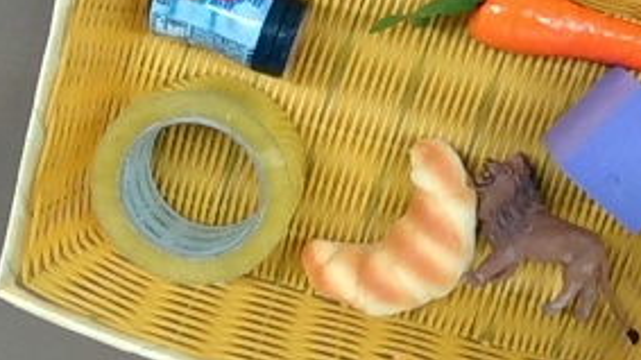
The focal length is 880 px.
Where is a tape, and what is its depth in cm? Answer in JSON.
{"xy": [184, 250], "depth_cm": 49.3}
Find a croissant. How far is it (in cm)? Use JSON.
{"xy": [386, 277], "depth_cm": 50.4}
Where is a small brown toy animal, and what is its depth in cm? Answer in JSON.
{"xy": [522, 232], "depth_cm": 50.2}
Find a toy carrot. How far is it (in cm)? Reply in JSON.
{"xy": [522, 16], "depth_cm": 47.8}
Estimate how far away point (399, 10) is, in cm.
51.1
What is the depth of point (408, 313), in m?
0.541
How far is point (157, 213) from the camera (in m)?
0.513
